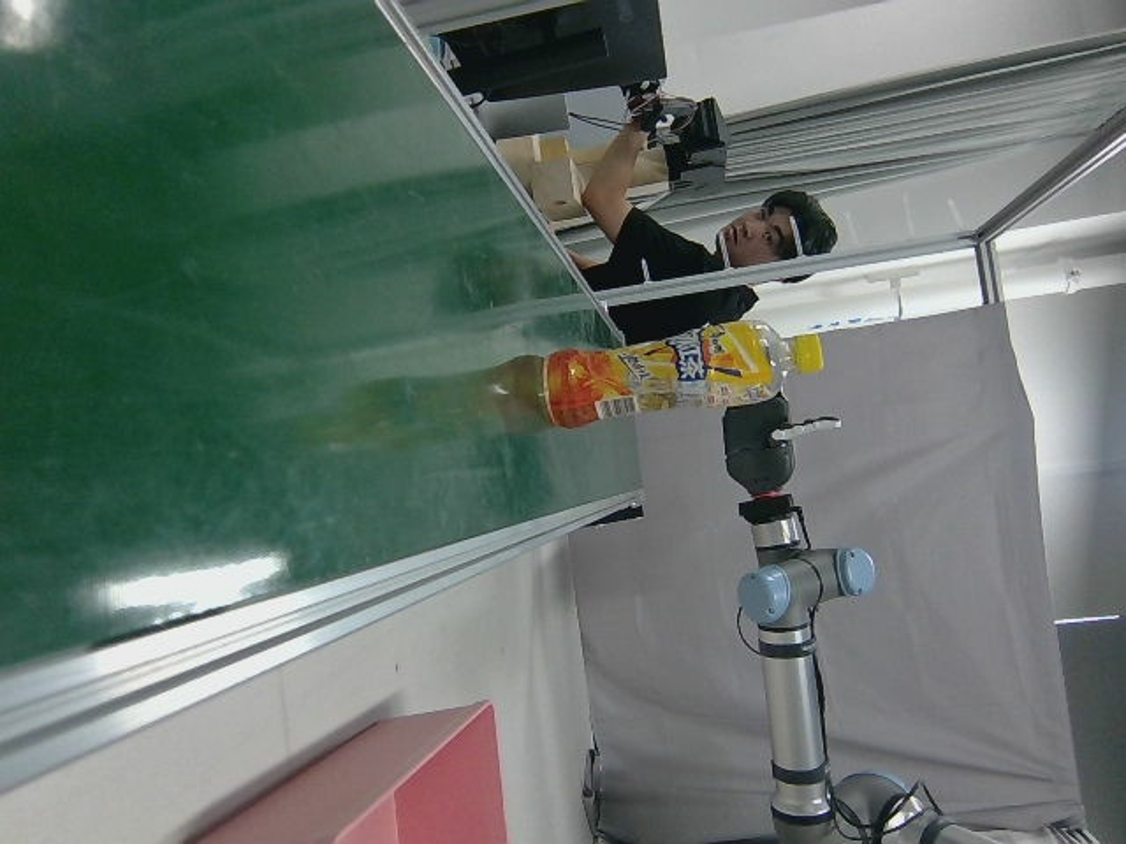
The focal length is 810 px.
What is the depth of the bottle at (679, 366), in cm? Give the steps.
True size ≈ 5.9 cm
Opposite edges: (675, 335), (685, 405)
Size in pixels = √((685 − 675)² + (405 − 335)²) = 71 px
Depth = focal length × true size ÷ size in pixels = 810 × 5.9 ÷ 71 = 67.3 cm
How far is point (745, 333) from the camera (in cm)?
67.8
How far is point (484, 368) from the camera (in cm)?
47.1
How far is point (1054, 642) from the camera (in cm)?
153.9
